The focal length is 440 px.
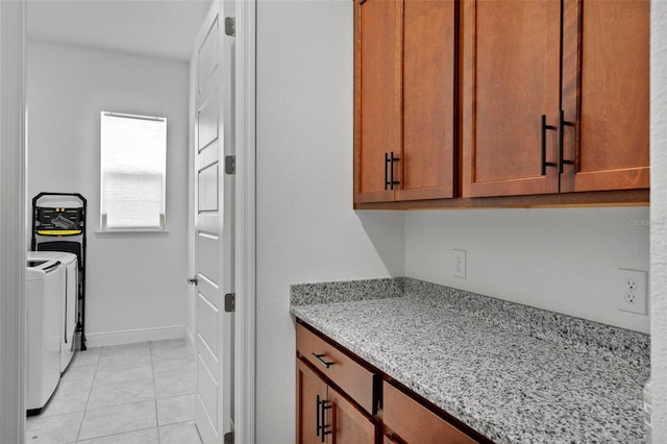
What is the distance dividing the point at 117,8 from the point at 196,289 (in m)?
2.18

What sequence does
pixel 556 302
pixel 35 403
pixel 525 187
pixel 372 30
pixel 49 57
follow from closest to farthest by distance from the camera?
pixel 525 187 → pixel 556 302 → pixel 372 30 → pixel 35 403 → pixel 49 57

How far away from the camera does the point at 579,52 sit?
3.16 feet

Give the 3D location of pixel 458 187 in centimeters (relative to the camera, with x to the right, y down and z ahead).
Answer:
(38, -11, 132)

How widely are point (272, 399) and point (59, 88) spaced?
3.51 m

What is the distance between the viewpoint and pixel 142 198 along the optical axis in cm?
412

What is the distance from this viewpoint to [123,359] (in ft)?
12.0

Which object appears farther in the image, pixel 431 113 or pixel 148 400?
pixel 148 400

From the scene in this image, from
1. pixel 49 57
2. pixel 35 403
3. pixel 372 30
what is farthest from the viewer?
pixel 49 57

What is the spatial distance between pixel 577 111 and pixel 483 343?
0.69m

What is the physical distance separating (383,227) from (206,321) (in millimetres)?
994

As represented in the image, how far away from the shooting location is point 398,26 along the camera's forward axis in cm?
158

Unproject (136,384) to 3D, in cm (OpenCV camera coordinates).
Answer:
(-143, 117, 315)

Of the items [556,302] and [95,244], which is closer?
[556,302]

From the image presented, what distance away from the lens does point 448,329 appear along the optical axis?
4.73ft

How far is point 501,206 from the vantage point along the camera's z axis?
1.20 metres

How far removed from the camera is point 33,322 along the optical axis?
2561 mm

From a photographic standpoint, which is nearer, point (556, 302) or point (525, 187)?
point (525, 187)

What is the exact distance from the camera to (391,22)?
1.63m

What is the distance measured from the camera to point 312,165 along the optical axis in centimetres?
184

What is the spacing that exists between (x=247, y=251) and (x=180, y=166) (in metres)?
2.89

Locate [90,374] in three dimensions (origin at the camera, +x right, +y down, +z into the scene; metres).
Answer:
(-1.85, 1.16, 3.31)

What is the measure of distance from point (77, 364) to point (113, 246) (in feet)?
3.44
